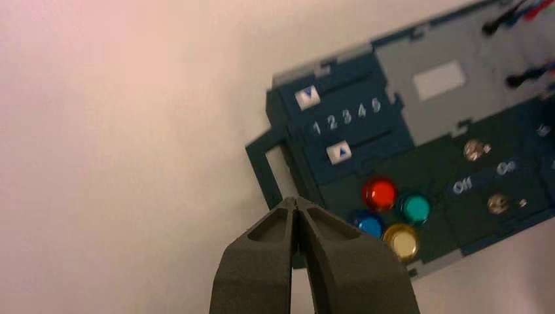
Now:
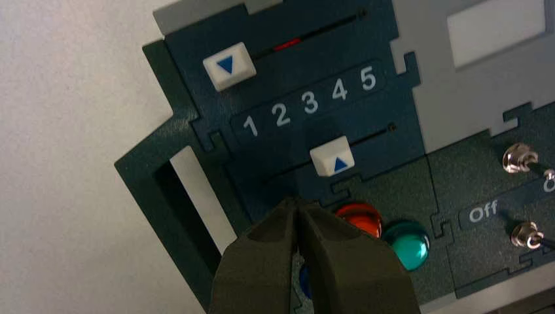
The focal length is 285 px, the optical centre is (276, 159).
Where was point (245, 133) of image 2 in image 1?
[313, 131]
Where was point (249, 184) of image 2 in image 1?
[315, 160]
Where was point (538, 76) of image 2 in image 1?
[470, 105]
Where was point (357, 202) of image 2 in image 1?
[379, 174]
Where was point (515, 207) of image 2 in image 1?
[483, 183]
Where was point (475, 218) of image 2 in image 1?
[458, 190]
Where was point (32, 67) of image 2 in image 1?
[181, 119]
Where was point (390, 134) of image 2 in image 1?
[392, 134]
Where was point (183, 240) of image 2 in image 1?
[277, 194]
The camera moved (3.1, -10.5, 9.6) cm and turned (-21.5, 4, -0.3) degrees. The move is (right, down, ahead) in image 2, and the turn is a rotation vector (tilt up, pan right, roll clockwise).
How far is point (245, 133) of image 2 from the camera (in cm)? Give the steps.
Same point in image 1: (313, 131)
Lens distortion: small
With the camera's turn undone = (313, 131) rotated by (21.5, -4, 0.3) degrees = (296, 14)
Parallax in y = 14 - 133 = -119 px
Pixels from centre = 14 - 159 = -145 px
Depth = (focal length * move down - pixels from centre * move ahead) / parallax = (285 * (-10.5) - (-145) * 9.6) / (-119) = (-2992.5 - (-1392)) / (-119) = -1600.5 / (-119) = 13.4 cm
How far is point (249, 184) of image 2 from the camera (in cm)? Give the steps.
Same point in image 1: (315, 160)
Lens distortion: small
With the camera's turn undone = (315, 160) rotated by (21.5, -4, 0.3) degrees = (297, 48)
Parallax in y = 48 - 184 = -136 px
Pixels from centre = 48 - 159 = -111 px
Depth = (focal length * move down - pixels from centre * move ahead) / parallax = (285 * (-10.5) - (-111) * 9.6) / (-136) = (-2992.5 - (-1065.6)) / (-136) = -1926.9 / (-136) = 14.2 cm
